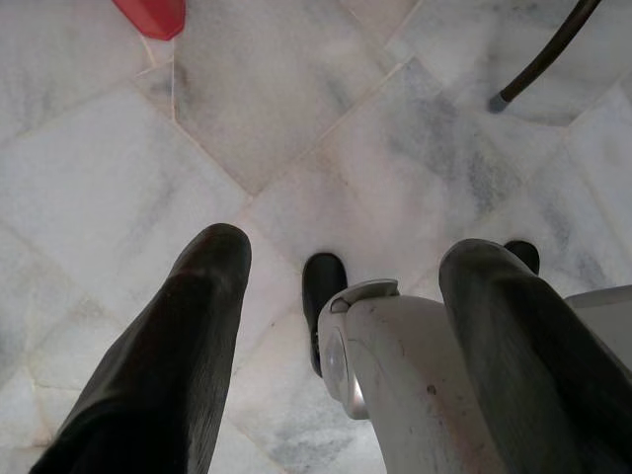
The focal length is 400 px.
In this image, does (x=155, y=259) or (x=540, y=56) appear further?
(x=155, y=259)

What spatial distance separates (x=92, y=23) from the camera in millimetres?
607

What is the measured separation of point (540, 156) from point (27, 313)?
85.4cm

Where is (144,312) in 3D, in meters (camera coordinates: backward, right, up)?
(-0.066, -0.029, -0.013)

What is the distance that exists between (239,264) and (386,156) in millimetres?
571

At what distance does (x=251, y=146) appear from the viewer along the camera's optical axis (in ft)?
2.047

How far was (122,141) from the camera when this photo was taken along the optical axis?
617 millimetres

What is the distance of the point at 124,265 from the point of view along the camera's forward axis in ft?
2.060

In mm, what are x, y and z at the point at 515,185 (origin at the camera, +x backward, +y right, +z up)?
(-646, 321, 82)

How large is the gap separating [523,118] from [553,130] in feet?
0.176

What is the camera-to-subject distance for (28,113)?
612 mm

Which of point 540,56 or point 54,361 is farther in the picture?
point 54,361

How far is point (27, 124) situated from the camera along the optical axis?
0.613 meters

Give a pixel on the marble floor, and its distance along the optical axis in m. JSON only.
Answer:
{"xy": [297, 118], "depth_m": 0.626}

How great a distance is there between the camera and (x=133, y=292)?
0.630m

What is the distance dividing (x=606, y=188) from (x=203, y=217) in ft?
2.144

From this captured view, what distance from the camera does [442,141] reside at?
638mm

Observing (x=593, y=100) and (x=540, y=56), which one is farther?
(x=593, y=100)
